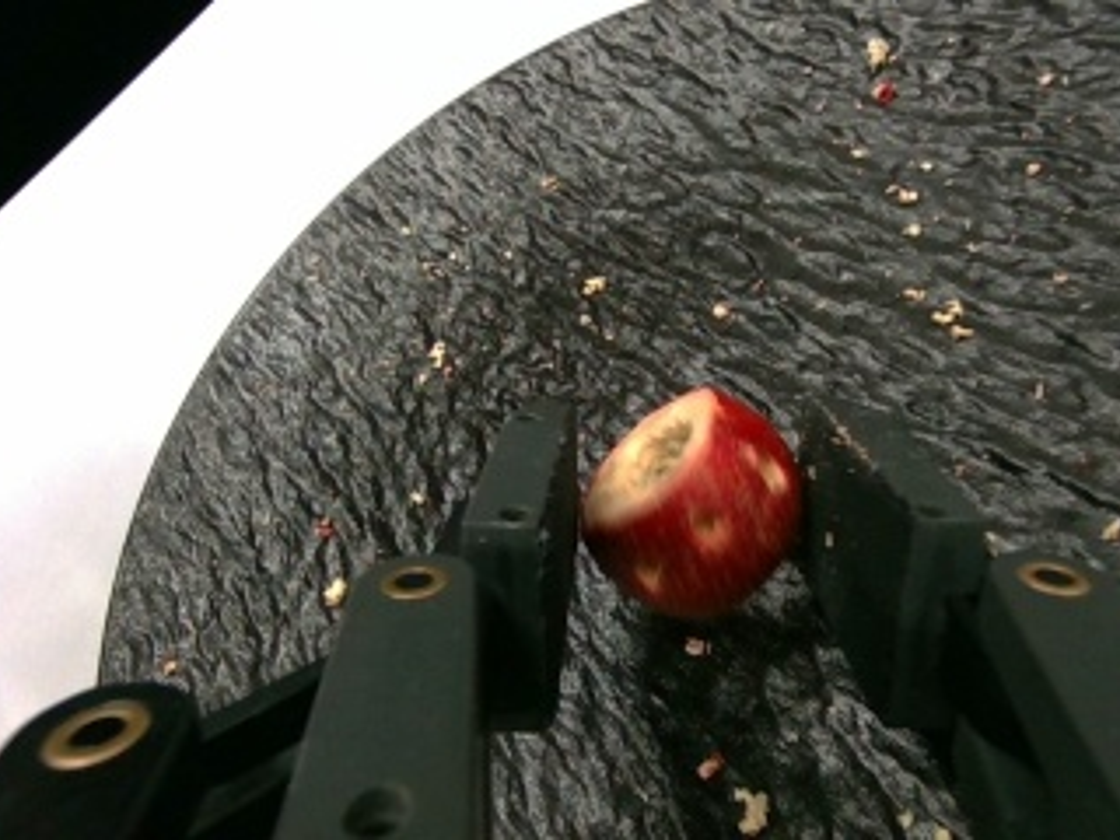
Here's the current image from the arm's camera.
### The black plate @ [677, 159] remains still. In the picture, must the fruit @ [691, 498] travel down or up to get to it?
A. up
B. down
A

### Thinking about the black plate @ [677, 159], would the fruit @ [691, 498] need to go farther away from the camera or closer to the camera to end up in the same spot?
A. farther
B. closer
A

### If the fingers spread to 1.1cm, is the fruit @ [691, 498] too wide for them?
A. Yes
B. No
A

